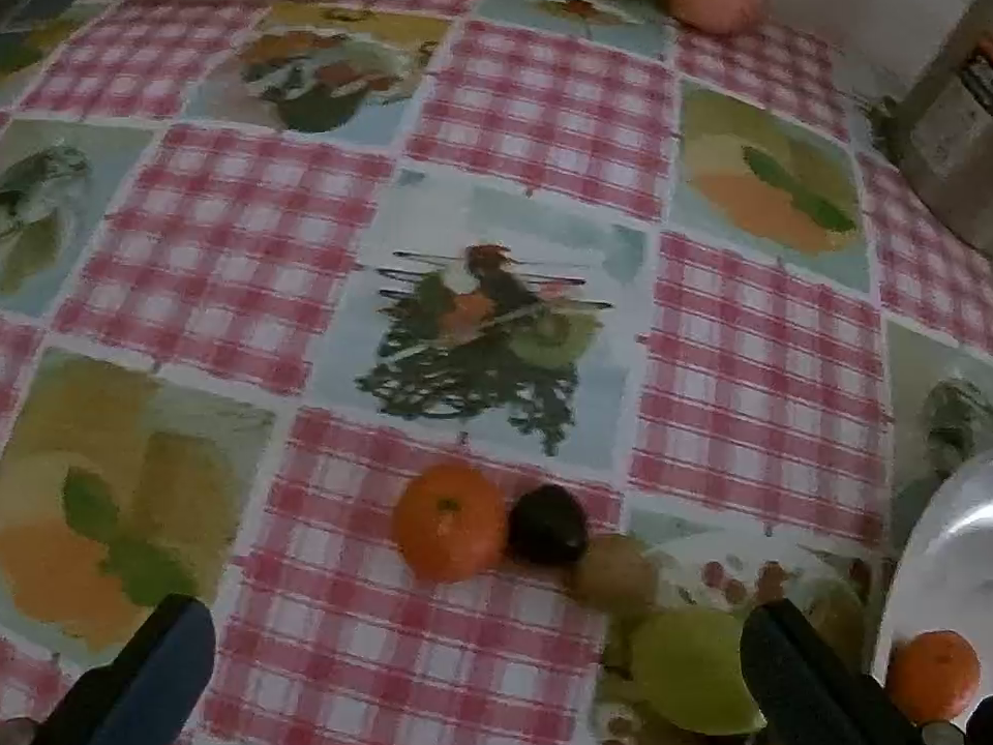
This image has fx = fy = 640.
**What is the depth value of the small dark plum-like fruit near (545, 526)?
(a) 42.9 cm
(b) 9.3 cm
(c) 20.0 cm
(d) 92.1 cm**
(c)

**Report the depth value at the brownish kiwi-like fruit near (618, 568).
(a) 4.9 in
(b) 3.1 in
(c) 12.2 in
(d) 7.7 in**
(d)

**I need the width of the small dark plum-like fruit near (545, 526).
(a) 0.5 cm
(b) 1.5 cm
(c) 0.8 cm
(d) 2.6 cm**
(d)

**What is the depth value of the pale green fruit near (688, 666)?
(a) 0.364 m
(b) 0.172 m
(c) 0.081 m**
(b)

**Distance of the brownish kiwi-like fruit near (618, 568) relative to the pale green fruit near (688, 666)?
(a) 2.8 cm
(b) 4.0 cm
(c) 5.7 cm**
(b)

